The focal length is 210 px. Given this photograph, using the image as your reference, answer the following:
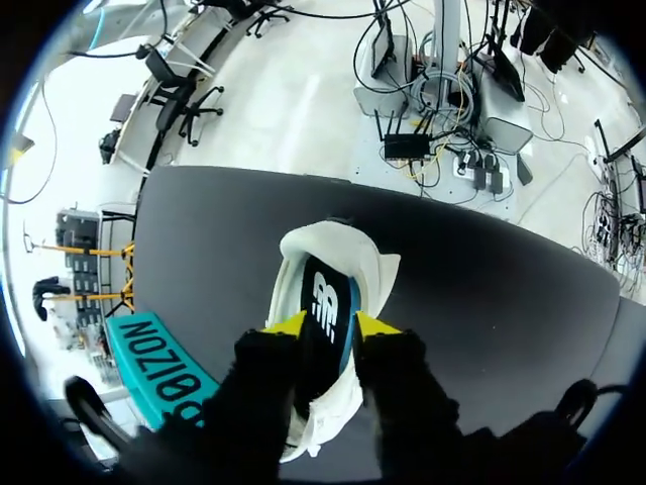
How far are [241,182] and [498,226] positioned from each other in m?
0.348

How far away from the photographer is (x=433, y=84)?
0.655 m

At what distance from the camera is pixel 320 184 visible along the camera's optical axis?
0.829 feet

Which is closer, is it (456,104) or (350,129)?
(456,104)

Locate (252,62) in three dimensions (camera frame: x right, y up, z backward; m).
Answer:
(-0.758, 1.784, -1.512)

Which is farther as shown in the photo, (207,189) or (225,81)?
(225,81)

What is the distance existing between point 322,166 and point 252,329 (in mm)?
983

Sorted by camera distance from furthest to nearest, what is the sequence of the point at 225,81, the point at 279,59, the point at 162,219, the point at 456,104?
the point at 225,81, the point at 279,59, the point at 456,104, the point at 162,219

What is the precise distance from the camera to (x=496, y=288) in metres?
0.169

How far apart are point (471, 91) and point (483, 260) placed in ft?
2.886

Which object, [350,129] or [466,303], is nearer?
[466,303]

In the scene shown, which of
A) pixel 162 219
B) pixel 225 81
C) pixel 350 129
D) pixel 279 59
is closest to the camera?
pixel 162 219

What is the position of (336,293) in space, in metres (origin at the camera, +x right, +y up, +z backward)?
(0.007, -0.041, -0.152)

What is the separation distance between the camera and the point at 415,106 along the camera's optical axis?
759 millimetres

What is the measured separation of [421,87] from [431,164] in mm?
348

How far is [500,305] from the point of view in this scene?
0.165m

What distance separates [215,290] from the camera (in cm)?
30.8

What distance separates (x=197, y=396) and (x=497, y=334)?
18.28 inches

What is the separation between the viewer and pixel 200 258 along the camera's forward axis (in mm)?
328

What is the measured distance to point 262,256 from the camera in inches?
10.81

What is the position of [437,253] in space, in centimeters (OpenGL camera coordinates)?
(11.3, -1.6, -19.8)

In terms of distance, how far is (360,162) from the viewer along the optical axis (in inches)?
36.47

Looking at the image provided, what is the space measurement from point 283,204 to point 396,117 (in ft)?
2.653
